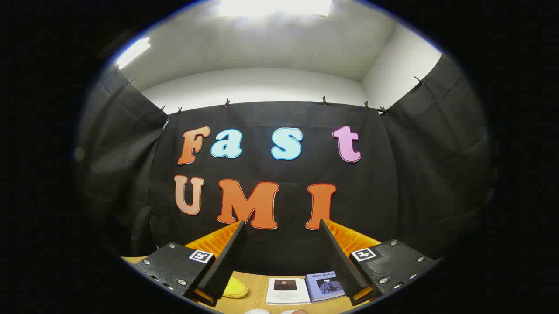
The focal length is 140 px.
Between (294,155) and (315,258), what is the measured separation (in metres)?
0.70

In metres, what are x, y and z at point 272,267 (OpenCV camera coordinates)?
(-0.063, 0.681, 0.602)

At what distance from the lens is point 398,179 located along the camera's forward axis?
690 millimetres

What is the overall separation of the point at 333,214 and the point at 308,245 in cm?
23.6

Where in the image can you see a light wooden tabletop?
(257, 288)

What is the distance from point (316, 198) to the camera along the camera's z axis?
721 millimetres

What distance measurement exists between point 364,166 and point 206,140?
1.08 m

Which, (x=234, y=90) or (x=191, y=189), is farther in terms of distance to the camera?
(x=234, y=90)

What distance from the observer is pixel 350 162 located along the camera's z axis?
2.549 feet

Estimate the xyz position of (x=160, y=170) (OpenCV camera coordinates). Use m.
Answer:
(-1.036, 0.077, 0.870)

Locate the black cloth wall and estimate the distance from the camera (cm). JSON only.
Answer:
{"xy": [279, 248], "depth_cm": 64.2}

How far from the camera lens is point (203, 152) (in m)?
0.89

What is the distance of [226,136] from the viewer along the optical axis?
0.90m

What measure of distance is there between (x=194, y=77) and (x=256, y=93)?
4.670ft

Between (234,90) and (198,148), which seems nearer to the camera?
(198,148)

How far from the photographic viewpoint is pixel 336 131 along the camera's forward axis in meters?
0.85

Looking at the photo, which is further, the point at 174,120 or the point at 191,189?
the point at 174,120

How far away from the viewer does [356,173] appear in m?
0.75

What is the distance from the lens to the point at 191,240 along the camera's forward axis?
0.69 meters
